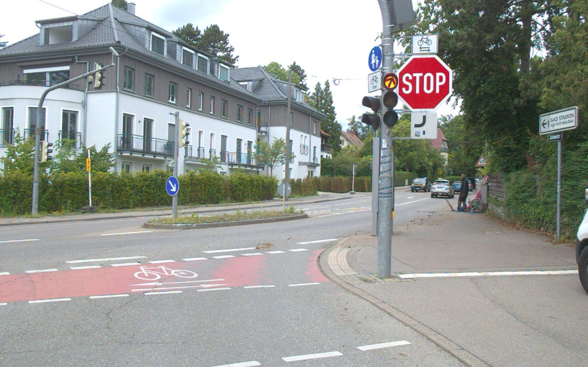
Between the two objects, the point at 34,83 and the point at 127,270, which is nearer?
the point at 127,270

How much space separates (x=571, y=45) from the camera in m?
13.9

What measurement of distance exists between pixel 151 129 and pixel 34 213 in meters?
15.7

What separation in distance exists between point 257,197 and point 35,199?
1695cm

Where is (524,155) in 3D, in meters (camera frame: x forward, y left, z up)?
(18.31, -7.80, 0.90)

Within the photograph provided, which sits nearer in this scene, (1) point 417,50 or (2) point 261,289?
(2) point 261,289

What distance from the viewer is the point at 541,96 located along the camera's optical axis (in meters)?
15.7

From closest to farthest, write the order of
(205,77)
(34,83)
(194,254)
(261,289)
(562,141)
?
(261,289), (194,254), (562,141), (34,83), (205,77)

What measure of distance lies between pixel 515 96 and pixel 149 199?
19537 millimetres

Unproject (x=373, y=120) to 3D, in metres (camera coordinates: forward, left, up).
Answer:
(9.00, -1.32, 1.01)

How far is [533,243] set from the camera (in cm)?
1294

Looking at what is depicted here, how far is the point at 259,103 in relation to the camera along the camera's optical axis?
5390cm

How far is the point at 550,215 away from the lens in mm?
15124

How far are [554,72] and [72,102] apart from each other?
2964 centimetres

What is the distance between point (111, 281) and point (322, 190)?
4959 centimetres

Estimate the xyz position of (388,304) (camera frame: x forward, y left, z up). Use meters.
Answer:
(6.93, -1.21, -1.48)

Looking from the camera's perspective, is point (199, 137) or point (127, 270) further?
point (199, 137)

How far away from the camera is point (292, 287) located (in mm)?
8017

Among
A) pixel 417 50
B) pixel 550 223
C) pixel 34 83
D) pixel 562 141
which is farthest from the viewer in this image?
pixel 34 83

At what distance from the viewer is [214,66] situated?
159ft

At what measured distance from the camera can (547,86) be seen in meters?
15.2

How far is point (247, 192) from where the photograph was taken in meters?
37.2

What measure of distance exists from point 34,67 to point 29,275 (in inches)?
1332
